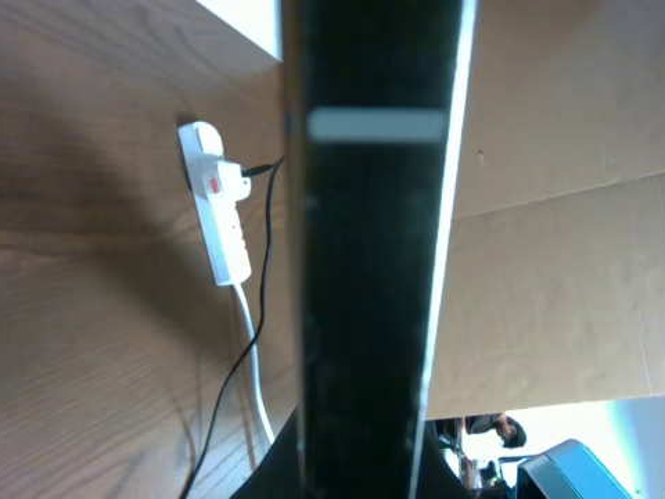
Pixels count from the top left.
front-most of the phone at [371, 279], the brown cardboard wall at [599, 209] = phone
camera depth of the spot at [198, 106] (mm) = 622
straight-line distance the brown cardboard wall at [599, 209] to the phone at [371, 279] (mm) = 919
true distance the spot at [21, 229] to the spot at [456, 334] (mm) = 781
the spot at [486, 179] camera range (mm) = 875
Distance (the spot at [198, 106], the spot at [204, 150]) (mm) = 97
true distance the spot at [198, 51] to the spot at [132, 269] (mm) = 366
